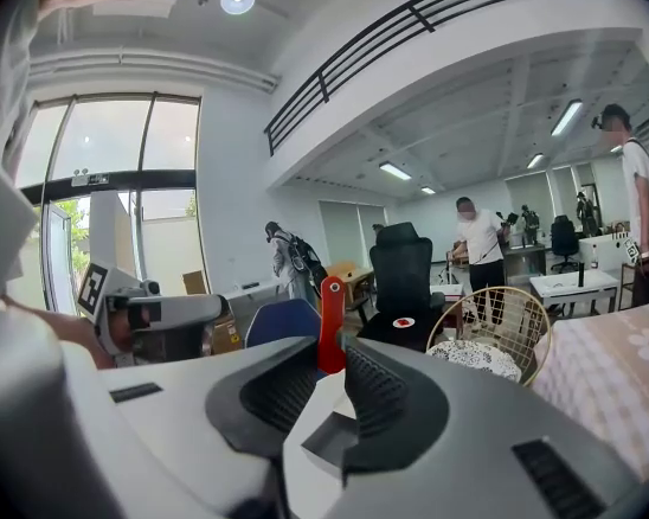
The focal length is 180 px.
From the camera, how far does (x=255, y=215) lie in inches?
112.75

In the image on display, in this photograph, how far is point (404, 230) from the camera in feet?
4.168

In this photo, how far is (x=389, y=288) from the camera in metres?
1.359

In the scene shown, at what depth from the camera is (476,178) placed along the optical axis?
13.200 ft

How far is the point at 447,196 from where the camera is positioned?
4.713 meters

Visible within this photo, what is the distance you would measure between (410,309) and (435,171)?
13.538 ft

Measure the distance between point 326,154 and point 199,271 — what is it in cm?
254.4

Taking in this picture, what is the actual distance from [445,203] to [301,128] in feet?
16.290

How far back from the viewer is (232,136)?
2.621 meters

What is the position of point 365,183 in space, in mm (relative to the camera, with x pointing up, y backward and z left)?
(1959, -4264, -1038)

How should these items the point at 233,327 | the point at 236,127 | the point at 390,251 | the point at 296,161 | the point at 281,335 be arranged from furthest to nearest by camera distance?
the point at 236,127, the point at 296,161, the point at 233,327, the point at 390,251, the point at 281,335

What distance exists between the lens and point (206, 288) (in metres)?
2.387

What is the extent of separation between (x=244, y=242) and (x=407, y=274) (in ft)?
7.963

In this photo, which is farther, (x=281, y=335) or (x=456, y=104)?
(x=456, y=104)

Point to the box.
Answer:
(340, 440)

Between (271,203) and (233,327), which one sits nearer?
(233,327)

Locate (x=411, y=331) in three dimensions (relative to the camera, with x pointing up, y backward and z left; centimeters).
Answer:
(-46.0, -102.0, -54.5)

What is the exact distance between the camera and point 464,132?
2.023 m

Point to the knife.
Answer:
(329, 319)
